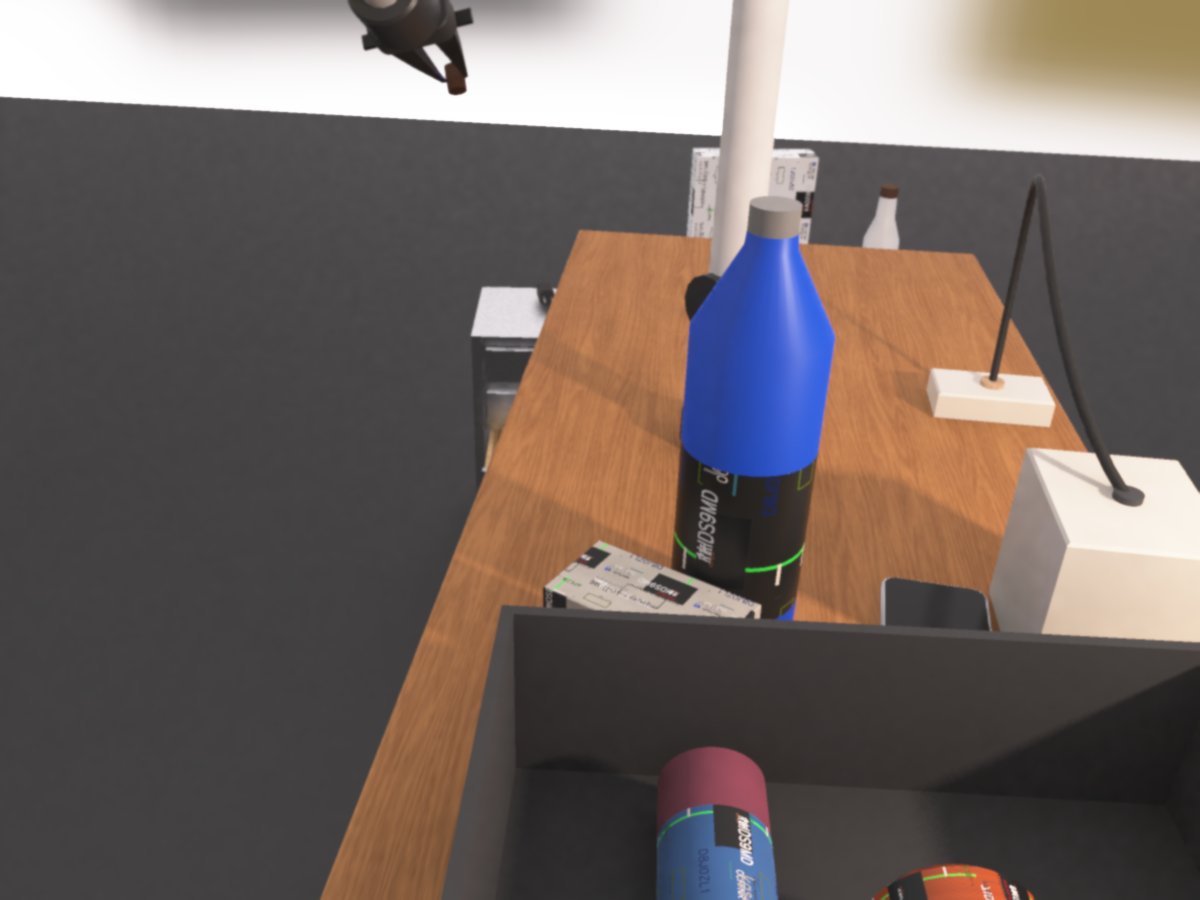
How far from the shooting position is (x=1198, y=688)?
1.943ft

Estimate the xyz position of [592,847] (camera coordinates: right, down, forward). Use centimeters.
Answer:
(-0.4, 22.1, 59.9)

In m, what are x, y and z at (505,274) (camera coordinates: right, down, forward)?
(-0.282, -0.524, 3.216)

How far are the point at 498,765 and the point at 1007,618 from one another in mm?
401

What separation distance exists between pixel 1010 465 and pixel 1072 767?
41.2cm

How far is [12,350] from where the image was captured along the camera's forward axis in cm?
266.5

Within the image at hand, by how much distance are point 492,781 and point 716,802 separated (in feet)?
0.38

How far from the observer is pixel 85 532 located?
1998 mm

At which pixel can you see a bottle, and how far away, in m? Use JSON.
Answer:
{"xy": [753, 417], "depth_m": 0.636}

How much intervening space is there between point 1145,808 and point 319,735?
1.21 m

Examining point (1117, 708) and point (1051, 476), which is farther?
point (1051, 476)

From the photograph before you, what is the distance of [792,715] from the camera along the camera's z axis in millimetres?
617

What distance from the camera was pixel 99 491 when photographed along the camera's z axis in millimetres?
2121

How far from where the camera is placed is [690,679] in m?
0.61

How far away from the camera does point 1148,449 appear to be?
2.39 meters

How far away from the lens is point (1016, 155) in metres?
4.62

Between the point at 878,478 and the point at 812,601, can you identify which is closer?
the point at 812,601

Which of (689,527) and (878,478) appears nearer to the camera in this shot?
(689,527)
